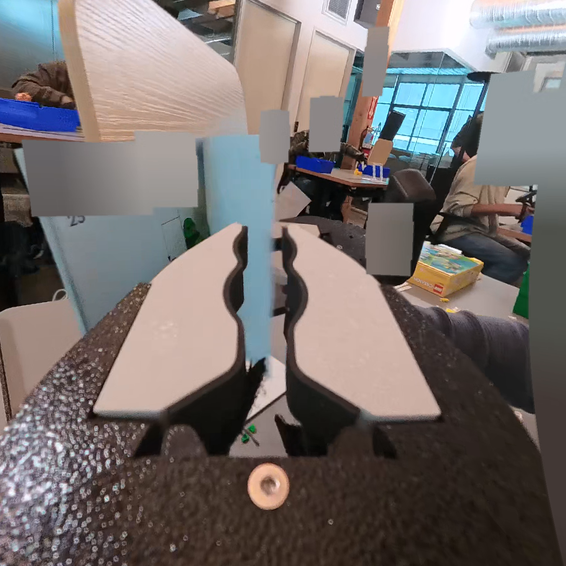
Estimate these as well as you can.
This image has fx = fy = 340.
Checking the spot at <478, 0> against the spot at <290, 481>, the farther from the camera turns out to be the spot at <478, 0>.
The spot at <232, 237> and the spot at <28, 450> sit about 3.0 inches from each other.
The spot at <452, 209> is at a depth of 96.4 inches.
